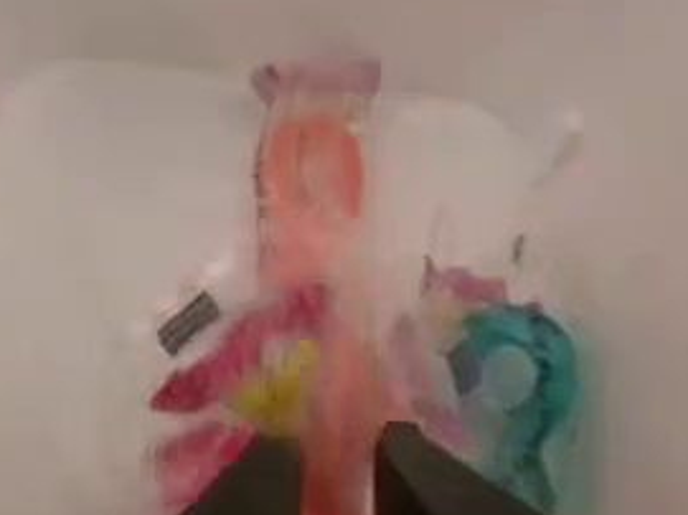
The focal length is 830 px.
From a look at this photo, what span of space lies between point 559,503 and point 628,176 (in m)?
0.061

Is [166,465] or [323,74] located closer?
[166,465]

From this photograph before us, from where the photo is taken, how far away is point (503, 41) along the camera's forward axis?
16.3 centimetres

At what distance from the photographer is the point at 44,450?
0.455ft

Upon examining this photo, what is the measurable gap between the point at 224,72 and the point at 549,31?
0.064 m

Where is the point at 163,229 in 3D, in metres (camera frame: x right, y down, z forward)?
(-0.035, -0.005, 0.159)

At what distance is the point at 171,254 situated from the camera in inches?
6.15

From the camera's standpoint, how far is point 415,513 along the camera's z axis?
0.275 ft

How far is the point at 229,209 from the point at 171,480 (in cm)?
5.4

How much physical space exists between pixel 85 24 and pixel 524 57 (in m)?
0.085

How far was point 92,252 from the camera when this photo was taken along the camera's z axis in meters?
0.155

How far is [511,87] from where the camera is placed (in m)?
0.169

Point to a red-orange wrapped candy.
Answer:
[313, 234]

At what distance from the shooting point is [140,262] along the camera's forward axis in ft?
0.509

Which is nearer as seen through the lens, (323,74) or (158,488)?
(158,488)

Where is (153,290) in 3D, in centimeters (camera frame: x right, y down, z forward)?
(-3.6, 0.6, 15.3)

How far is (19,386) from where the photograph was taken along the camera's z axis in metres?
0.143

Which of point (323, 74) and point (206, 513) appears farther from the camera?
point (323, 74)
